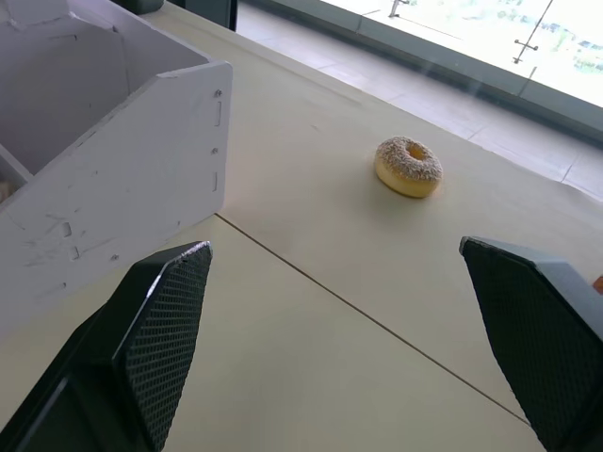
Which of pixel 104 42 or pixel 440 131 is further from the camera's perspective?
pixel 440 131

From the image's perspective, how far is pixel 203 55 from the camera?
252 millimetres

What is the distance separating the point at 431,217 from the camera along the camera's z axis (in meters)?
0.396

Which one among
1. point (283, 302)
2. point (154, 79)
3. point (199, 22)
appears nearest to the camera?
point (154, 79)

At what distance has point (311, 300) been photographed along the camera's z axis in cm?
28.7

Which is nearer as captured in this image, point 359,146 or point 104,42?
point 104,42

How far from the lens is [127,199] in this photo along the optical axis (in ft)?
0.792

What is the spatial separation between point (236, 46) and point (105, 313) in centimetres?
67.4

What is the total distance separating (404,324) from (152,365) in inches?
9.95

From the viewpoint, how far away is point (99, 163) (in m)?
0.211

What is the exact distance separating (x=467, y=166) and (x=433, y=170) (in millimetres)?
123

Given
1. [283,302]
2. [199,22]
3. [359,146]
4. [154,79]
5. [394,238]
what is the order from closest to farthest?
[154,79]
[283,302]
[394,238]
[359,146]
[199,22]

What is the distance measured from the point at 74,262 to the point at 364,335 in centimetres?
20.6

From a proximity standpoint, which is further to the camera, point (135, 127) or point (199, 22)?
point (199, 22)

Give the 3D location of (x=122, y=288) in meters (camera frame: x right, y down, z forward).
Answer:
(-0.033, 0.012, 0.068)

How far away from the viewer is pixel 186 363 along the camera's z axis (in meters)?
0.080

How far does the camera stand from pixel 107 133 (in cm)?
20.6

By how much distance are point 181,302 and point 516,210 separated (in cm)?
46.7

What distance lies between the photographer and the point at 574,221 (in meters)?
0.454

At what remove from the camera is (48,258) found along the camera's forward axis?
0.219 metres

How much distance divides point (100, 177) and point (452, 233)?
1.072 ft

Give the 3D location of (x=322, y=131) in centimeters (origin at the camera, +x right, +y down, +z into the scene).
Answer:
(2.7, -11.9, 48.0)

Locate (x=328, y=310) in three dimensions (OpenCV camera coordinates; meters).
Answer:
(0.021, 0.068, 0.284)
